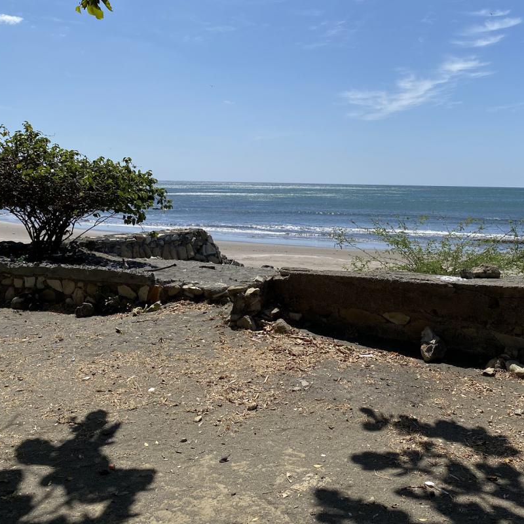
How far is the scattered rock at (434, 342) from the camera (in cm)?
519.1
